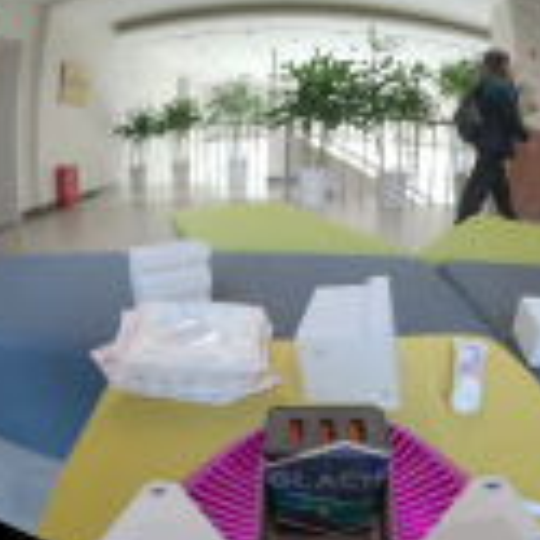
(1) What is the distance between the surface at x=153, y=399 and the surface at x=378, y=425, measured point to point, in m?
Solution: 0.236 m
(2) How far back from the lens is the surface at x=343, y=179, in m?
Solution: 4.585 m or so.
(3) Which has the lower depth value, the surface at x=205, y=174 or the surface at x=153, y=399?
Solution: The surface at x=153, y=399 is closest.
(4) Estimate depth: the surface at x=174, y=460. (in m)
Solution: 0.237 m, roughly.
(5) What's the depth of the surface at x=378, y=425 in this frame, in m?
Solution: Around 0.124 m.
